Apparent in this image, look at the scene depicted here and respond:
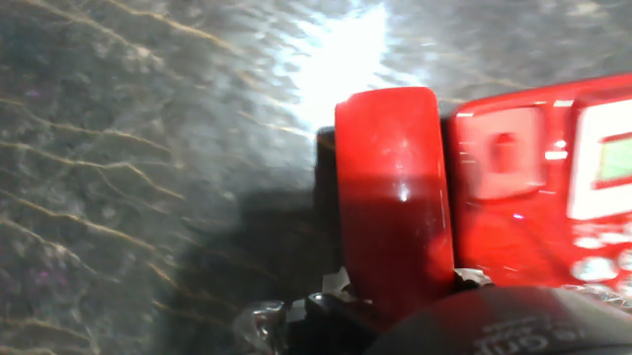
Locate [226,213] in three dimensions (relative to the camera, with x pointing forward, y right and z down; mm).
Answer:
(313, -67, 23)

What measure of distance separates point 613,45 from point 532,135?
12.0 centimetres

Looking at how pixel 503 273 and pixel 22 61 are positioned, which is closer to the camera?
pixel 503 273

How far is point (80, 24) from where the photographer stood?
29.5cm

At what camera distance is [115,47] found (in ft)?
0.97

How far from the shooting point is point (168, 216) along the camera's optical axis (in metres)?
0.31

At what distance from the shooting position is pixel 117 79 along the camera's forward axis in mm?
300

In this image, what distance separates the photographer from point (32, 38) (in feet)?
0.97

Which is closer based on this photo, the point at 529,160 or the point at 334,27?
the point at 529,160

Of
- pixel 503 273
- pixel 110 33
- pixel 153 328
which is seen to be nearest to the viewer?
pixel 503 273

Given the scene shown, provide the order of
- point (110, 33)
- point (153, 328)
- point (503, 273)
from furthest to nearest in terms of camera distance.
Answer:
point (153, 328), point (110, 33), point (503, 273)

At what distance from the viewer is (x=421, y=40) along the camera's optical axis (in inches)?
11.91

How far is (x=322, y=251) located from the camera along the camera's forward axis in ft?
1.04

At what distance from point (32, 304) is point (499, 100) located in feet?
1.11

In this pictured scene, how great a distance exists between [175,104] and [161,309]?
14.5 cm

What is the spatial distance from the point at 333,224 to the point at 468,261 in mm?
95

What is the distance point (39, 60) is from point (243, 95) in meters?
0.14

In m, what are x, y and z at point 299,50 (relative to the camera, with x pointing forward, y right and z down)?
(0.301, -0.015, -0.087)

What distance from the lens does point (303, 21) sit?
29.9 cm

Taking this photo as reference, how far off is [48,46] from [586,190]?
0.35m

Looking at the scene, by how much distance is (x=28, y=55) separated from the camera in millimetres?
296

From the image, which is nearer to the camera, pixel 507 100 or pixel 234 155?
pixel 507 100

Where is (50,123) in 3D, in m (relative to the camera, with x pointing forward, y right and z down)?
(0.302, -0.183, -0.038)
